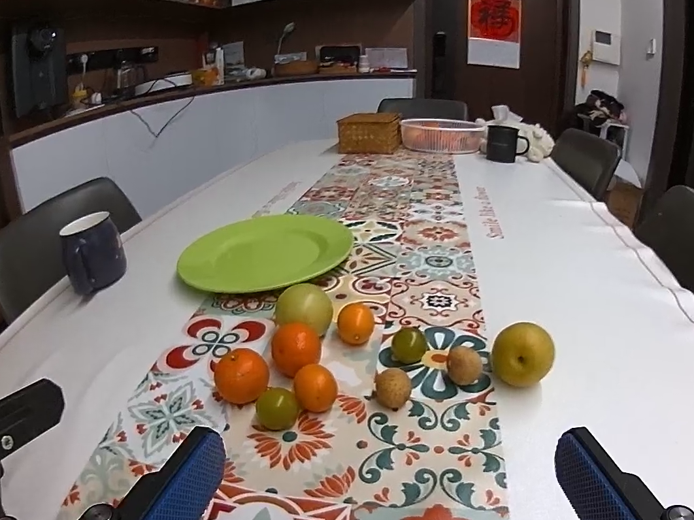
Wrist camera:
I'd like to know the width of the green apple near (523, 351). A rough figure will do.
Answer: 0.05 metres
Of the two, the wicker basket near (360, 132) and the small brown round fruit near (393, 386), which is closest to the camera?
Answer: the small brown round fruit
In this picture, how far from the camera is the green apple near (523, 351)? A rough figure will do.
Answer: 0.27 metres
